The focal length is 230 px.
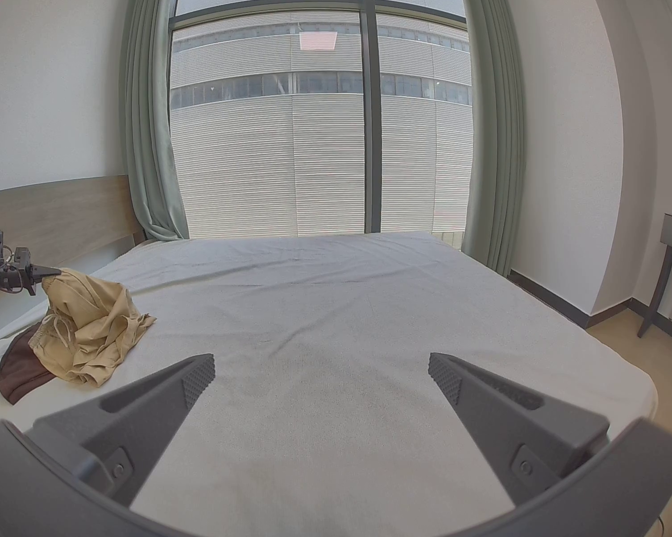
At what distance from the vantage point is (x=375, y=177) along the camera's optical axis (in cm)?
140.8

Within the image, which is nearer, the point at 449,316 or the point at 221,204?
the point at 449,316

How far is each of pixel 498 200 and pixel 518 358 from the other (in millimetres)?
1427

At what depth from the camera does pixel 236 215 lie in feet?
4.890

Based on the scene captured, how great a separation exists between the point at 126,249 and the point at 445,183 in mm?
2246

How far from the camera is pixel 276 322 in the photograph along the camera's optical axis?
0.607 metres

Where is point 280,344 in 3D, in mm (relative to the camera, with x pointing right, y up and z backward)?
(-129, -182, -532)

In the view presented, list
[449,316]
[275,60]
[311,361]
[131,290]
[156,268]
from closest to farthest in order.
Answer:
[311,361], [449,316], [131,290], [156,268], [275,60]

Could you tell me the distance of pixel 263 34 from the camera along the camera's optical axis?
104.1 cm

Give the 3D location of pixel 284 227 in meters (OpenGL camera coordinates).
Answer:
(-0.368, 0.283, -1.578)

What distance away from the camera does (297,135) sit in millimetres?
1358

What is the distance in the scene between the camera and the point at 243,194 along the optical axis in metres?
1.445

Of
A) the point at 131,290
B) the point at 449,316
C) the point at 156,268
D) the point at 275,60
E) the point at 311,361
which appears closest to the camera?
the point at 311,361

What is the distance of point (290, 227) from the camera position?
5.200ft

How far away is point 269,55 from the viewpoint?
1110 millimetres

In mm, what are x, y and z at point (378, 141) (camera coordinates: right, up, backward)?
(278, 798, -1318)

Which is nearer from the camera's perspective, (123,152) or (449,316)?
(449,316)

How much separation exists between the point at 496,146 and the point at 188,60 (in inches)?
88.78

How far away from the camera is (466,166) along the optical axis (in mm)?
1464

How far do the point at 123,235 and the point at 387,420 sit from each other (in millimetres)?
1648

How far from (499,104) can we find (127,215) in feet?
8.716

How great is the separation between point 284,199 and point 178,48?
1422mm

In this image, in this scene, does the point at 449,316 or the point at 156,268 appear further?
the point at 156,268
